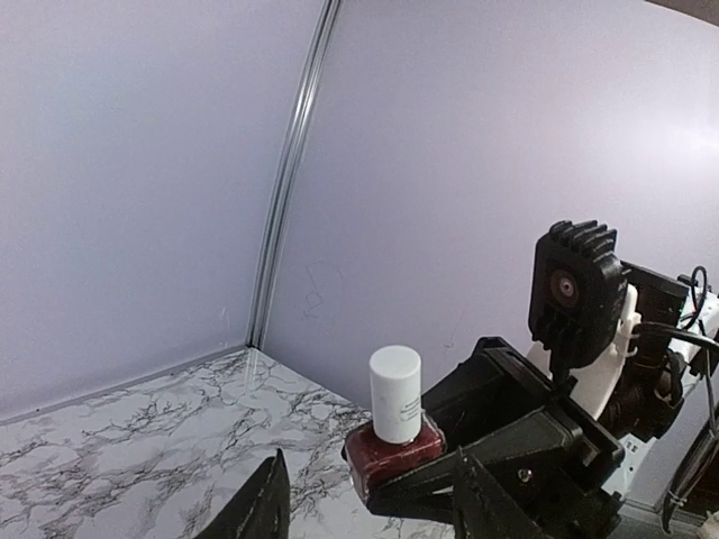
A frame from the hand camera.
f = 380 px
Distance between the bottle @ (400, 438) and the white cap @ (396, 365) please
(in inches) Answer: 1.1
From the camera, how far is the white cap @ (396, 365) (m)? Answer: 0.113
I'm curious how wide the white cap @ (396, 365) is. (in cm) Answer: 1.5
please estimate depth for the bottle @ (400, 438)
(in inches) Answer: 4.7
